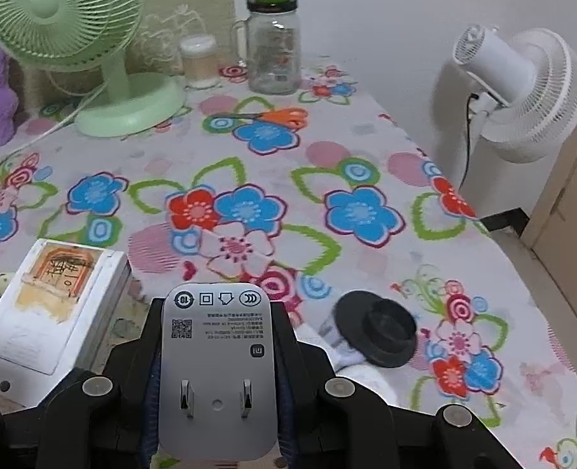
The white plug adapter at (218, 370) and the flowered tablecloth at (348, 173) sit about 0.36 m from each other.
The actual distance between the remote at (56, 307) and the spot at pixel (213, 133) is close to 0.39 m.
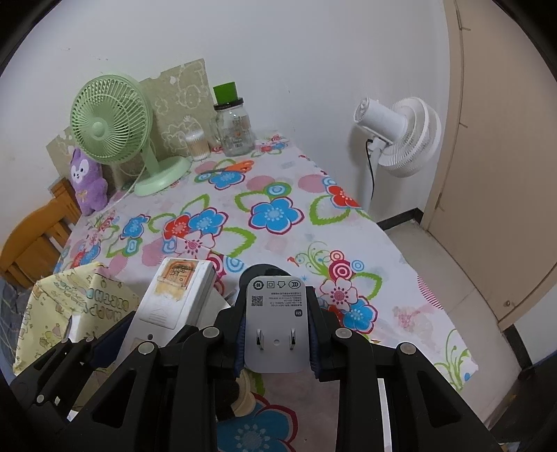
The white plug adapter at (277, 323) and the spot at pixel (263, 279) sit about 0.02 m from each other.
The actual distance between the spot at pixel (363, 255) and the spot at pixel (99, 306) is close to 0.30 m.
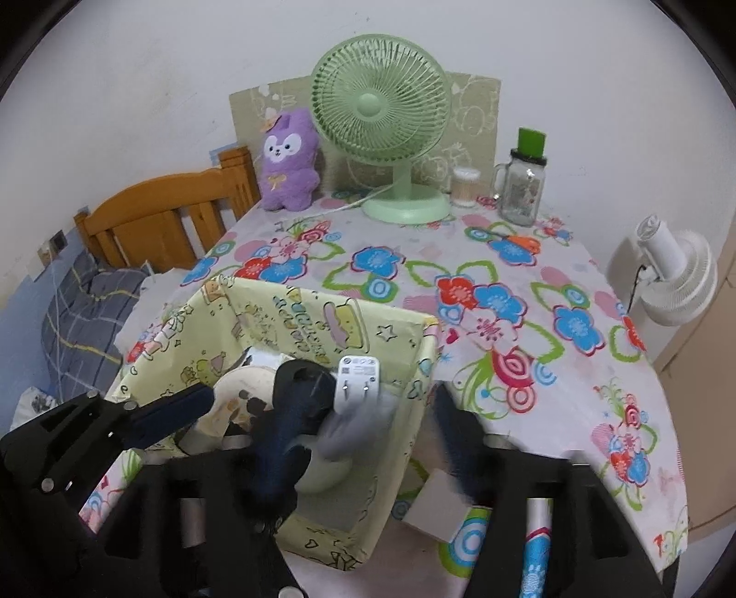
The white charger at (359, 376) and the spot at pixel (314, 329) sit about 0.06 m from each other.
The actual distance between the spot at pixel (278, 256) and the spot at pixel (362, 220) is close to 0.17 m.
